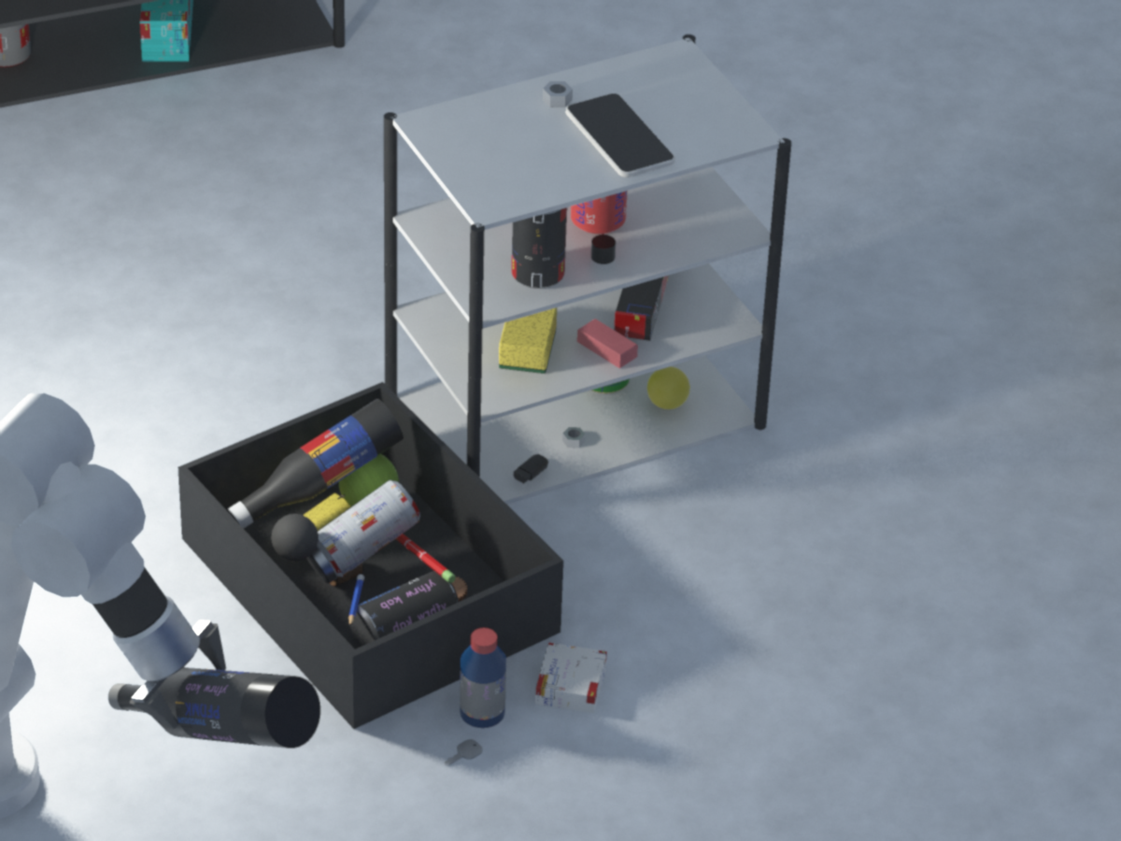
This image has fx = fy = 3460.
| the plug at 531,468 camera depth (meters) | 4.42 |
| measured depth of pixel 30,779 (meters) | 3.97 |
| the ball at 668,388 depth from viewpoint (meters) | 4.50 |
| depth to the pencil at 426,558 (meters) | 4.21 |
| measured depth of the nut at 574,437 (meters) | 4.47 |
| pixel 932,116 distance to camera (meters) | 5.08 |
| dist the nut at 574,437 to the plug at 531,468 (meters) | 0.08 |
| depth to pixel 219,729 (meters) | 3.65 |
